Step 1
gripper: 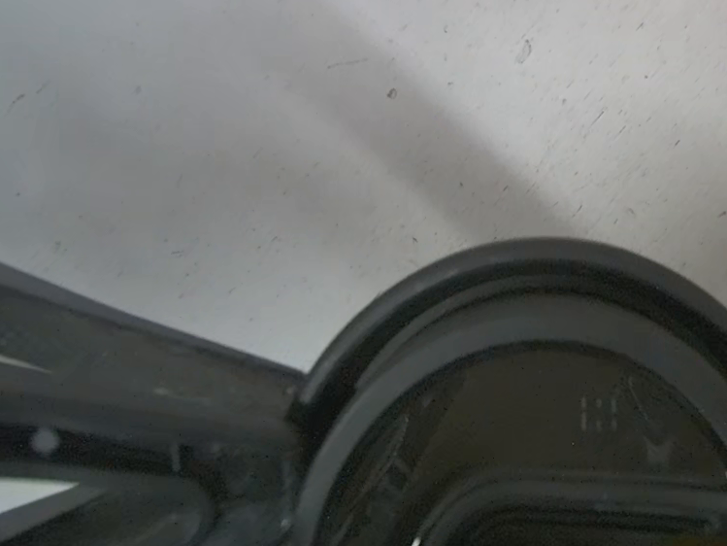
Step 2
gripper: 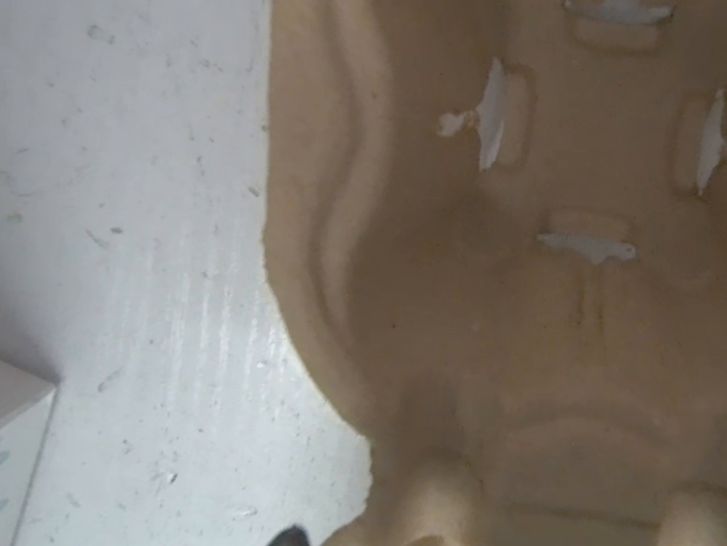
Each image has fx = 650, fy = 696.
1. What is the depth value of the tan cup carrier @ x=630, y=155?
It's about 117 millimetres away.
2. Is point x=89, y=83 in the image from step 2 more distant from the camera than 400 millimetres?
No
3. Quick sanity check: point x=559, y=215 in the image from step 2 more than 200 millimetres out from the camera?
No
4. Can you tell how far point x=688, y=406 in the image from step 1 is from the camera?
Roughly 78 millimetres.
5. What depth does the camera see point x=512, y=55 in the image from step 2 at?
116 millimetres.
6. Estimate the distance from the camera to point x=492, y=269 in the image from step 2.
120 millimetres or so.
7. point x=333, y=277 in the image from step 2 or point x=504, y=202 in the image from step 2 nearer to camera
Closer: point x=333, y=277 in the image from step 2
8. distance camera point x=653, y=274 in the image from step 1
Roughly 88 millimetres from the viewpoint.
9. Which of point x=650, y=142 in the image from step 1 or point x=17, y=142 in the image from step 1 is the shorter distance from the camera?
Point x=650, y=142 in the image from step 1, I think.
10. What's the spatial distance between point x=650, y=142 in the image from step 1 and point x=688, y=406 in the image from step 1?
I'd say 137 millimetres.
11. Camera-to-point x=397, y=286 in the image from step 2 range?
About 110 millimetres from the camera.
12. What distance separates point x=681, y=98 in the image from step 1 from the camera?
Around 192 millimetres.
